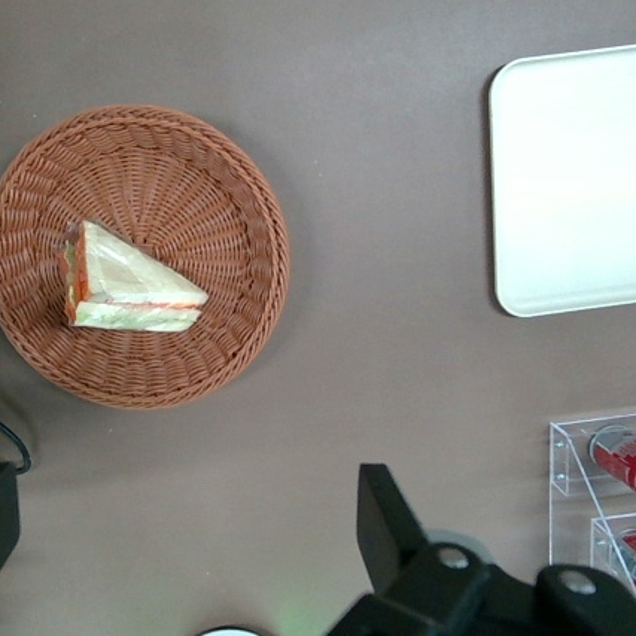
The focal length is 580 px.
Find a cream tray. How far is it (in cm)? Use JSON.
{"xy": [605, 173], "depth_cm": 59.3}
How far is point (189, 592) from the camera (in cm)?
69.0
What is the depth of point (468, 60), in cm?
57.0
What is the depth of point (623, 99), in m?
0.578
